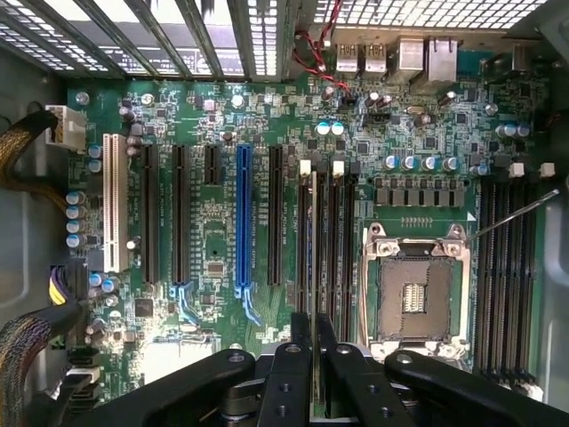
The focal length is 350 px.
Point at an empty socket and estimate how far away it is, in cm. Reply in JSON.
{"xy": [416, 294], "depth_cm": 23.7}
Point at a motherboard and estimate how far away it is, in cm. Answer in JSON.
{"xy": [213, 230], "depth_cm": 23.3}
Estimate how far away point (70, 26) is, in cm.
15.7
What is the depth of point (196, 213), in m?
0.232
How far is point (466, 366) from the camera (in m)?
0.235
